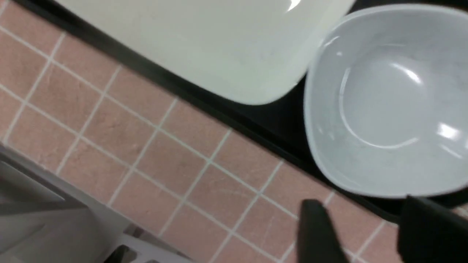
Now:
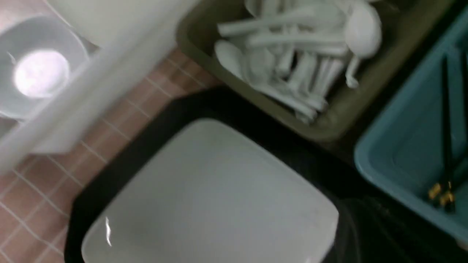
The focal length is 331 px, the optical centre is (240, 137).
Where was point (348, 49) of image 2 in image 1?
out of view
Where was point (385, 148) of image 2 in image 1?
out of view
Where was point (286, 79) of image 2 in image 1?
out of view
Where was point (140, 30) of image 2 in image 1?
out of view
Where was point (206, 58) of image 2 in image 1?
out of view
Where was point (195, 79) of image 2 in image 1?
out of view
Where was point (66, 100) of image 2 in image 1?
out of view
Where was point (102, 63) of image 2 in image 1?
out of view
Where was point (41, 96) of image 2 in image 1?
out of view
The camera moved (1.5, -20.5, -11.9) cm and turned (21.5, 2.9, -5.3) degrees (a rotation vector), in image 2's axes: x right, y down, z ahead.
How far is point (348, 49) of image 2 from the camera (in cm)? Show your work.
In image 1: out of view, so can't triangulate
Depth by eye ~ 38.6 cm
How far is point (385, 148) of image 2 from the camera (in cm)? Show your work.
In image 1: out of view, so can't triangulate
Depth by eye ~ 37.4 cm
